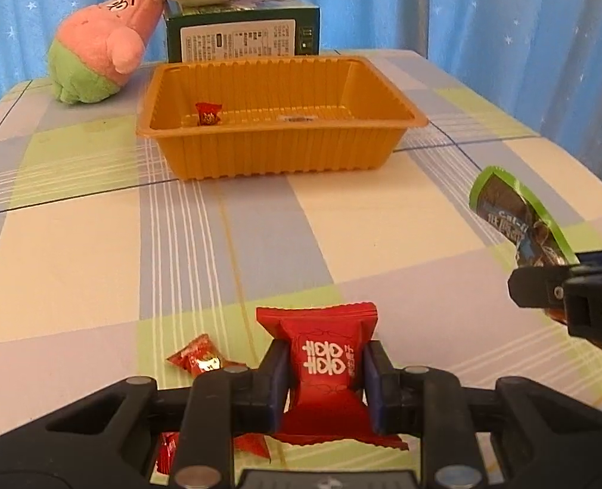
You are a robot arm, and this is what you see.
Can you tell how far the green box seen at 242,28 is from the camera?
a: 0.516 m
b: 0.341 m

a

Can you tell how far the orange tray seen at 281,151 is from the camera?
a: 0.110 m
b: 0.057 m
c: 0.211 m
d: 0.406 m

d

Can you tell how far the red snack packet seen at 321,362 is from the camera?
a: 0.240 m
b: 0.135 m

b

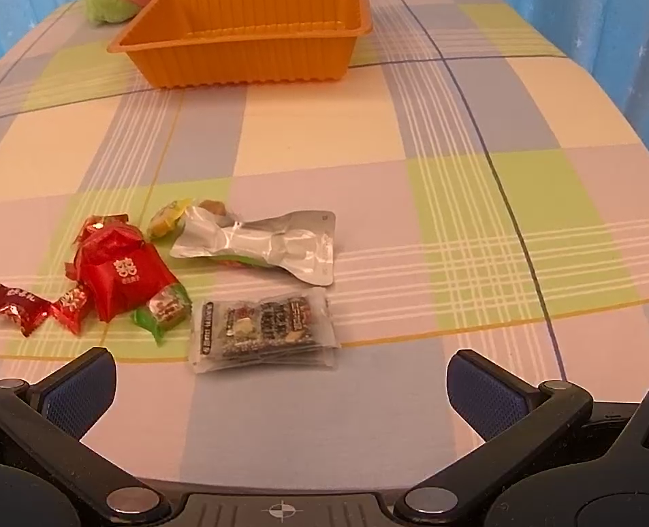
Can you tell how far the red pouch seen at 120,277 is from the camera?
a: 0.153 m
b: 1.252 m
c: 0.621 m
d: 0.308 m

d

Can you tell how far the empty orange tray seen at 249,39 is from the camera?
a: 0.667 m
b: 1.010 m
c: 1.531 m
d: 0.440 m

d

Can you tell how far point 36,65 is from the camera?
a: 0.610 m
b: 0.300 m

a

